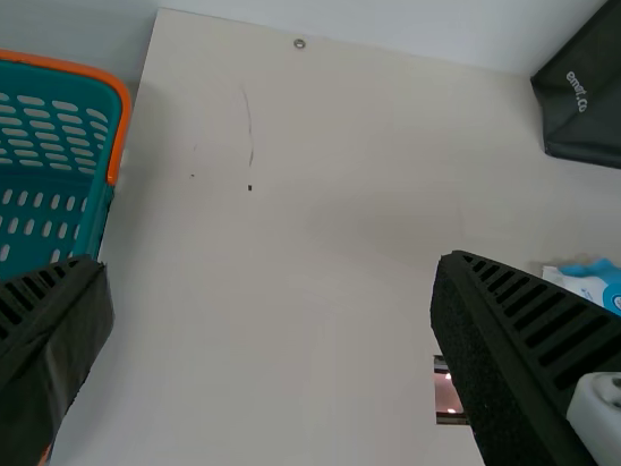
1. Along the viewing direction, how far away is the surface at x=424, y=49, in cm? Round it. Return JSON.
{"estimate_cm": 56}
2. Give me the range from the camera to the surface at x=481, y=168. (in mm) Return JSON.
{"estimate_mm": 515}
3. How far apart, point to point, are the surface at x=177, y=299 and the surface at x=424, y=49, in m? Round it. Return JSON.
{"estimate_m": 0.43}
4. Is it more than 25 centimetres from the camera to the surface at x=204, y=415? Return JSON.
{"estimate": true}
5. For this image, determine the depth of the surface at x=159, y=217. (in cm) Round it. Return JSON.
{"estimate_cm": 41}
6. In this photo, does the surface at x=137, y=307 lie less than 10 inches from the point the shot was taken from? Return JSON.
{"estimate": false}
